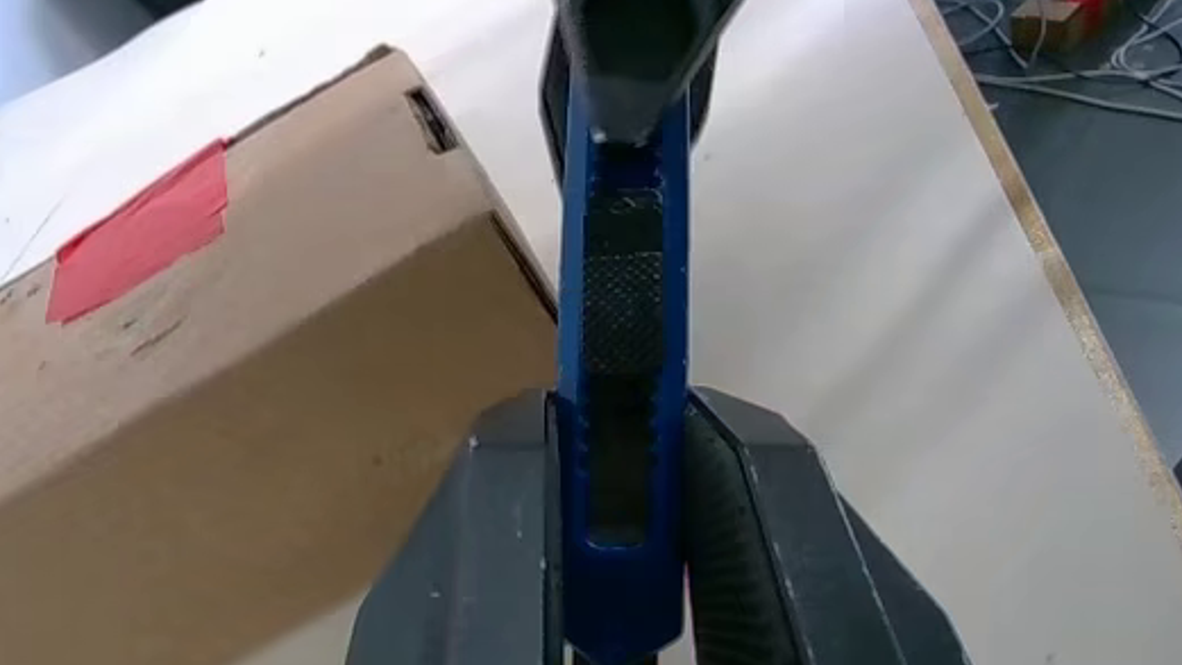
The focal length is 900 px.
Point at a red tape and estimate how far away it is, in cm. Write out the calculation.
Pixel: (173, 219)
Edge pixels: (49, 300), (226, 182)
Size in pixels = sqrt((226 - 49)^2 + (300 - 182)^2) = 213 px
Physical size: about 5.0 cm
Distance = focal length * physical size / size in pixels = 900 * 5.0 / 213 = 21.1 cm
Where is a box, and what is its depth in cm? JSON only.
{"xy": [173, 441], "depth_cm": 15.9}
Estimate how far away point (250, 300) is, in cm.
16.6
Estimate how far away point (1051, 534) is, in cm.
14.8
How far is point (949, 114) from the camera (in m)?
0.246
